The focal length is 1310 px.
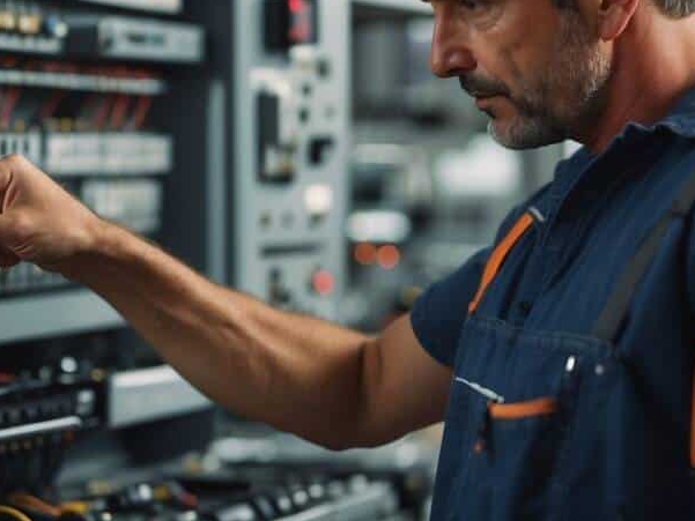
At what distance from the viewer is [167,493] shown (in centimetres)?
222

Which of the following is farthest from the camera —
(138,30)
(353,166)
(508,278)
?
(353,166)

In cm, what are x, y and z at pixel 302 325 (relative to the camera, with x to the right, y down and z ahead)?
(-6, 9, 188)

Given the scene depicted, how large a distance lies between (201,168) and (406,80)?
6062 mm

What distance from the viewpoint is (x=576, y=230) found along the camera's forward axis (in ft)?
4.71

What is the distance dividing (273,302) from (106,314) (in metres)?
0.44

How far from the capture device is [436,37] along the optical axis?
1.46 meters

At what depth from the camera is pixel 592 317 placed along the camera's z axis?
4.30 feet

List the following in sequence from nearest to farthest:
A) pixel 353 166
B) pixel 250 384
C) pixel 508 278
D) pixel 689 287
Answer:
pixel 689 287
pixel 508 278
pixel 250 384
pixel 353 166

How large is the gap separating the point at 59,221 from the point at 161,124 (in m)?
0.82

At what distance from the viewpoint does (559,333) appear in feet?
4.39

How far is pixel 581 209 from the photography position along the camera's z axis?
145cm

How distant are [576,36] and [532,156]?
287cm

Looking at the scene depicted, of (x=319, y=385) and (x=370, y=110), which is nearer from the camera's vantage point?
(x=319, y=385)

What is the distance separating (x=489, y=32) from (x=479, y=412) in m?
0.42

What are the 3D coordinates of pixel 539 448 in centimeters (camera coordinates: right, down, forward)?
(19, 19, 132)

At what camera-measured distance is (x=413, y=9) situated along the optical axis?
2908 millimetres

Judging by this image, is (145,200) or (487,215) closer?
(145,200)

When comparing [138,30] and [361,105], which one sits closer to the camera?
[138,30]

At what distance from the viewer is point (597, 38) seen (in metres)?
1.40

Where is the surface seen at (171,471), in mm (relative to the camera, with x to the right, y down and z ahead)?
(-325, 392, 2457)

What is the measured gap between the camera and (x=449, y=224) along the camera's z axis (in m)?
8.02

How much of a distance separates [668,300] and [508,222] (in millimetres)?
481
